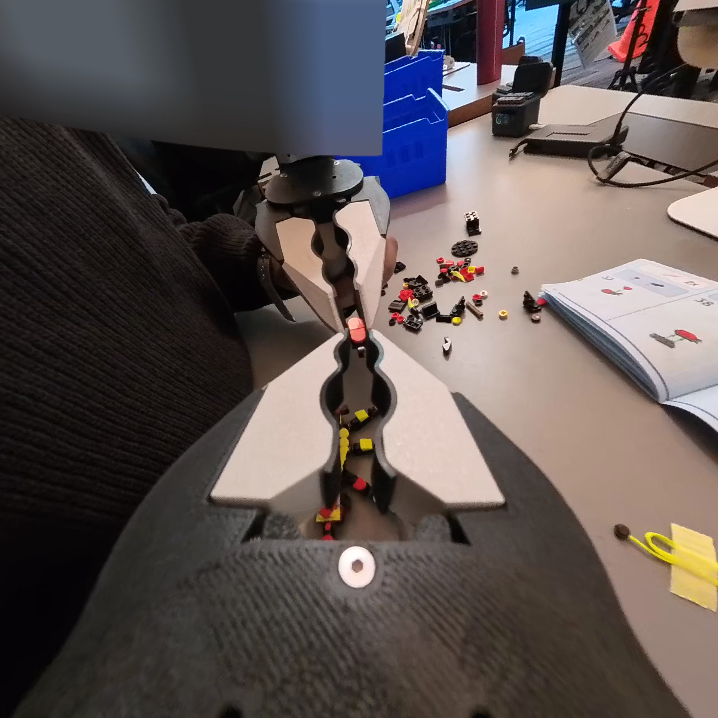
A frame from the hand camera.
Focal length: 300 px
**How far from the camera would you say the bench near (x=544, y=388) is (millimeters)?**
Approximately 234 millimeters.

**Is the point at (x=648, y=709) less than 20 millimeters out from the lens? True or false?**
False

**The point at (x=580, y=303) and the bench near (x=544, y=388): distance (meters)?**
Around 0.086 meters.

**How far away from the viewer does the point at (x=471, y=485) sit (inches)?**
It's about 2.6 inches away.

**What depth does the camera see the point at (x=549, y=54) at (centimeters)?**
I'd estimate 306.9 centimeters.

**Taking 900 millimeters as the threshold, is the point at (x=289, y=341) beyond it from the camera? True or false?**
False

